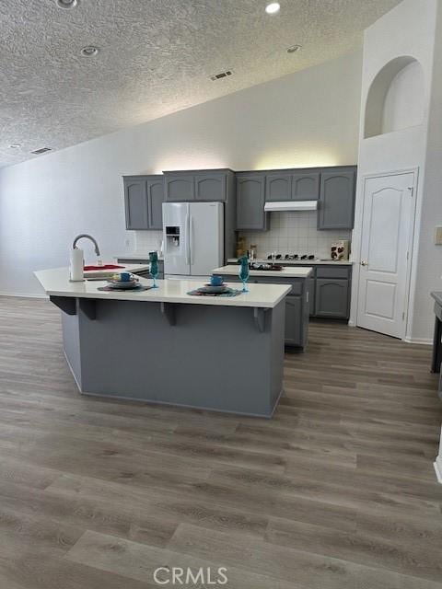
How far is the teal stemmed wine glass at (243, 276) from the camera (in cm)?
295.3
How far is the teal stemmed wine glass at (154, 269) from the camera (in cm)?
317.4
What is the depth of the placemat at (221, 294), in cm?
282.2
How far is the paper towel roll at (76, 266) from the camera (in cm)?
345.7
